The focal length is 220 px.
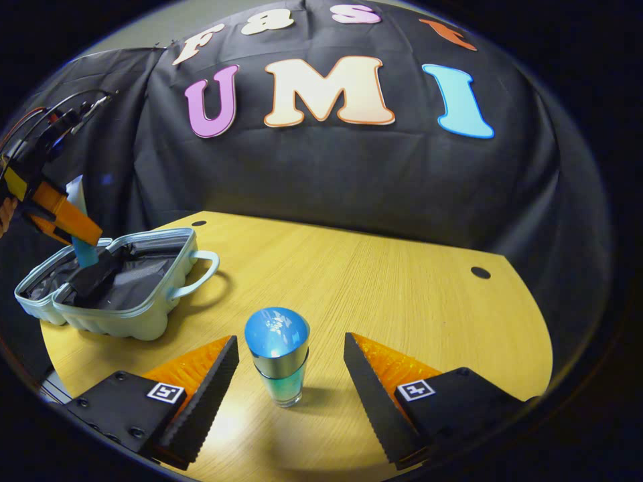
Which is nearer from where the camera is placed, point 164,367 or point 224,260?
point 164,367

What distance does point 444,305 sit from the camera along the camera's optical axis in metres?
0.307

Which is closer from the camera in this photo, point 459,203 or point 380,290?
point 380,290

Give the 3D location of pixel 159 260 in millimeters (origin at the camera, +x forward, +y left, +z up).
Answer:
(382, 363, -47)

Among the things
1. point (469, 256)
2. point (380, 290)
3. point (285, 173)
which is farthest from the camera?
point (285, 173)

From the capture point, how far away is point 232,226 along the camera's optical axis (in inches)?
24.04

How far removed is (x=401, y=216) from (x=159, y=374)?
0.594m

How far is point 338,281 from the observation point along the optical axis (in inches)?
14.82

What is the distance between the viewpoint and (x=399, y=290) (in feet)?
1.157

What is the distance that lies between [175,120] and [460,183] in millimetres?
1010

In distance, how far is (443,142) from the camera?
44.3 cm

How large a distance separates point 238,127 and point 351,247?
0.534m

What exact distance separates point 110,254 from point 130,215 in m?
0.665

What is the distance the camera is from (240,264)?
0.415m

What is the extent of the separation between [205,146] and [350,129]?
0.494m

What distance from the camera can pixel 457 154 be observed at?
0.443 metres

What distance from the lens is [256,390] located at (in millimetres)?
169

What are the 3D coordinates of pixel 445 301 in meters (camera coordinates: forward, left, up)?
(0.317, -0.222, -0.115)

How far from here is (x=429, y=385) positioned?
0.216 ft

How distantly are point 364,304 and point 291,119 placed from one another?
555 mm

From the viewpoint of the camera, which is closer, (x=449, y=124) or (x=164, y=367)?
(x=164, y=367)

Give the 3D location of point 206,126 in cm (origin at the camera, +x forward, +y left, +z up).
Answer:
(55.4, 37.1, 45.1)

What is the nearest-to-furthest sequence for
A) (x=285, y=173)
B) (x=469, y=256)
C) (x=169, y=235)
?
(x=169, y=235)
(x=469, y=256)
(x=285, y=173)
